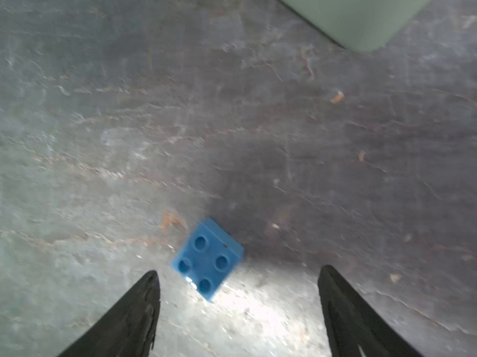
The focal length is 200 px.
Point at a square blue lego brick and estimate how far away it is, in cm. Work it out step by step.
Pixel: (207, 259)
Endpoints: (186, 241), (228, 274)
Span in the image = sqrt((228 - 186)^2 + (274 - 241)^2) = 53 px
True span: about 3.2 cm
Distance from the camera = focal length * true span / span in the image = 200 * 3.2 / 53 = 12.1 cm
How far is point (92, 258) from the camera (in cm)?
15.2
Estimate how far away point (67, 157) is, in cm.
15.9
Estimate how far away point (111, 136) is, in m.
0.155
